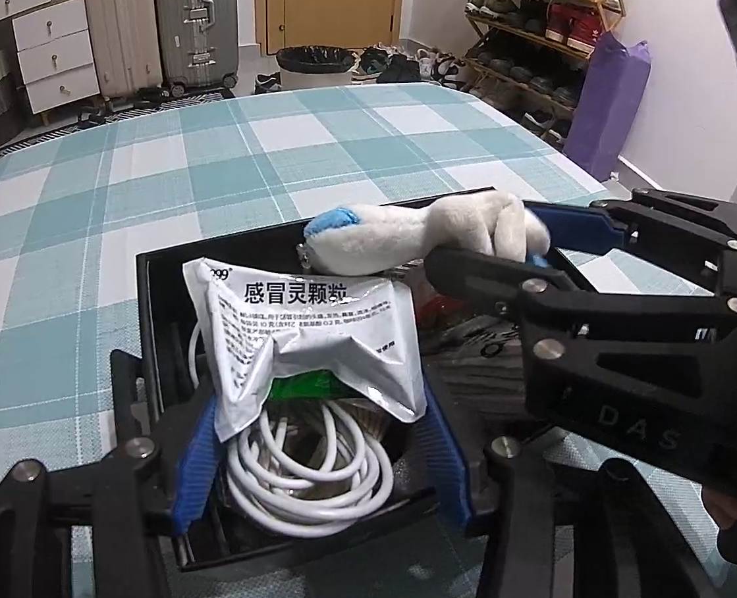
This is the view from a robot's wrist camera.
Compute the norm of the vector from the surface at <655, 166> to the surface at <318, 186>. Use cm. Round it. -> 149
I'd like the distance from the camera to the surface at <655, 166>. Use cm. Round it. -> 120
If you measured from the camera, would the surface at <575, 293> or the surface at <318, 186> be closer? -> surface at <575, 293>
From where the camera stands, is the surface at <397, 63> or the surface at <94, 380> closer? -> surface at <94, 380>
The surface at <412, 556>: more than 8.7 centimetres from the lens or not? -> yes
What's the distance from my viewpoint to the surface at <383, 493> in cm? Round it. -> 9
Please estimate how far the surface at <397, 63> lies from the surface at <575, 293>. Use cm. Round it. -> 195
